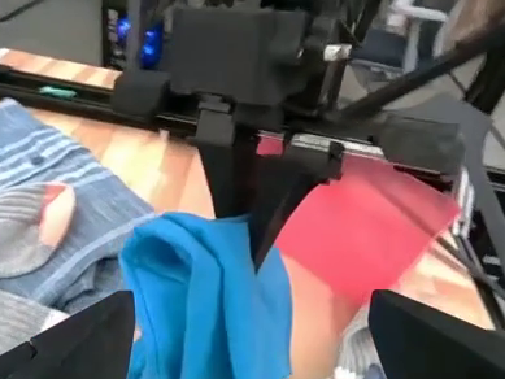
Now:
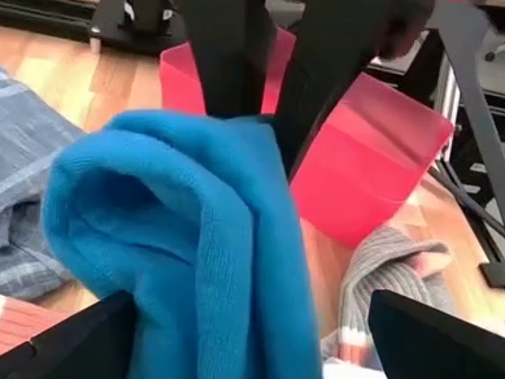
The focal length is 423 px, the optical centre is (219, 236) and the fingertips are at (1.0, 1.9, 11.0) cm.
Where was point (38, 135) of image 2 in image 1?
[118, 209]
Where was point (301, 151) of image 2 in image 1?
[267, 237]
